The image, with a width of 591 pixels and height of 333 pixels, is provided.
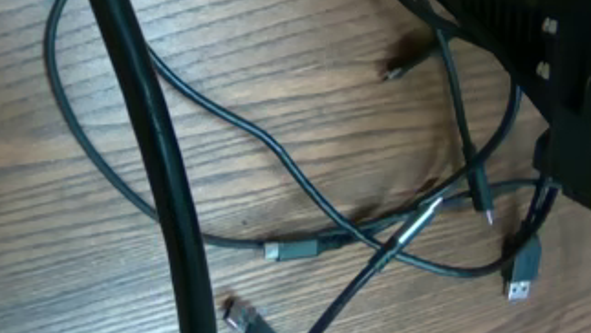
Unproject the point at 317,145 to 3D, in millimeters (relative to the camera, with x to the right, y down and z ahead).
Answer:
(9, -10, 295)

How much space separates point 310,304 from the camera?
0.308m

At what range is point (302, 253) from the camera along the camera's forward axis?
11.69 inches

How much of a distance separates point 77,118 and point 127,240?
0.060 metres

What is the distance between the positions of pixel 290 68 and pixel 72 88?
101 mm

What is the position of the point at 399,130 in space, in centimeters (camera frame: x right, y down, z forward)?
(5.1, -1.8, 31.2)

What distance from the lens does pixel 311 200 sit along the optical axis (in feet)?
0.980

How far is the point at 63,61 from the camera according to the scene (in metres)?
0.241

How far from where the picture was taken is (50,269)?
0.252 m

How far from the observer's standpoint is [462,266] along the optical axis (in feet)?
1.121

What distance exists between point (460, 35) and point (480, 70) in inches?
1.28

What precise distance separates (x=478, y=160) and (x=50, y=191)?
0.216 metres

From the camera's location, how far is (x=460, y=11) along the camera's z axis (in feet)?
0.852

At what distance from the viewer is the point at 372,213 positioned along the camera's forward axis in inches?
12.36

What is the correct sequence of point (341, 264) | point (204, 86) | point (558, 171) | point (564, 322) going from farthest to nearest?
point (564, 322)
point (341, 264)
point (204, 86)
point (558, 171)

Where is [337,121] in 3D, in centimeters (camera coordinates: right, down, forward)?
(1.9, -2.2, 29.8)

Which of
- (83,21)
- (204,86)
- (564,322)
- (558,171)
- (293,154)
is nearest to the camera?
(558,171)

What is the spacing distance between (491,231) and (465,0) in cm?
14.3

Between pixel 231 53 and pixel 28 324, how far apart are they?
153 millimetres

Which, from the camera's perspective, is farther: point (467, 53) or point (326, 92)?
point (467, 53)

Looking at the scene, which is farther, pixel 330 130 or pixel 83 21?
pixel 330 130

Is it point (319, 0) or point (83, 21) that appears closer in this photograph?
point (83, 21)

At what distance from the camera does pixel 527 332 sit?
369 millimetres
